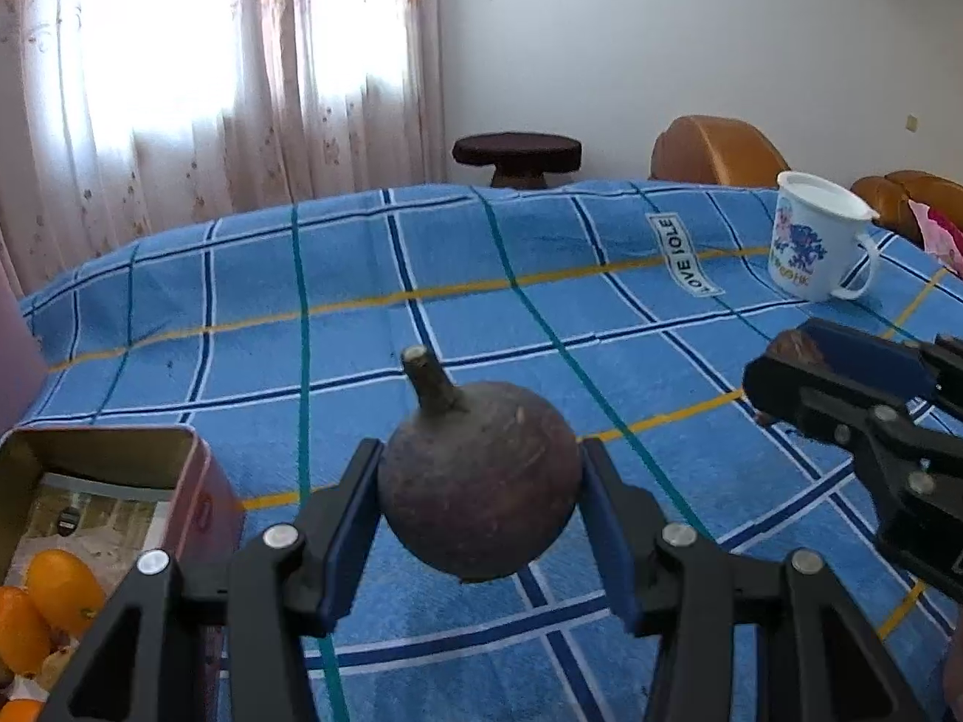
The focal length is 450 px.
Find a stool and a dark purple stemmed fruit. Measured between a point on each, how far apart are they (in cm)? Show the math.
Stool: pixel (519, 158), depth: about 188.8 cm
Dark purple stemmed fruit: pixel (482, 470), depth: about 8.7 cm
Offset across the image: about 82.9 cm
Depth offset = 188.8 - 8.7 = 180.1 cm
Distance = sqrt(offset across the image^2 + depth offset^2) = sqrt(82.9^2 + 180.1^2) = 198.3 cm
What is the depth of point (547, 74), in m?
2.122
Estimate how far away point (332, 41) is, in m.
1.360
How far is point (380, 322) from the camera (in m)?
0.301
